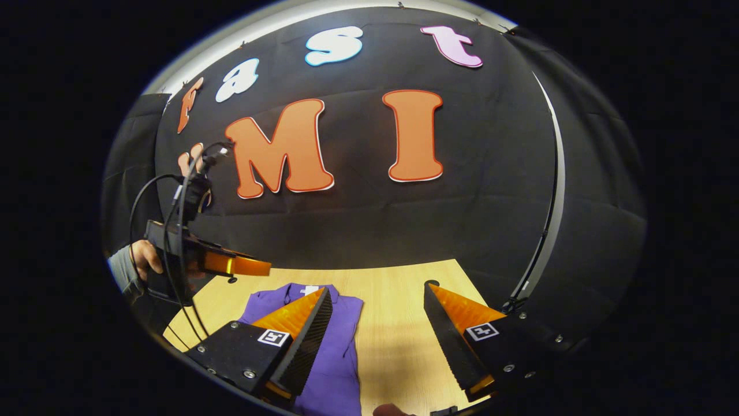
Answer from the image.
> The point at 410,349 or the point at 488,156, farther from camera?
The point at 488,156
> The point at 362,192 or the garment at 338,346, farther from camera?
The point at 362,192
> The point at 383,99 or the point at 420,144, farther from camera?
The point at 420,144
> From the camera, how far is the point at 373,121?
432 mm
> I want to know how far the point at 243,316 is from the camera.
399 mm
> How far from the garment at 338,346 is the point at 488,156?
735 mm
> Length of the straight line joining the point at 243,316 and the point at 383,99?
834 mm
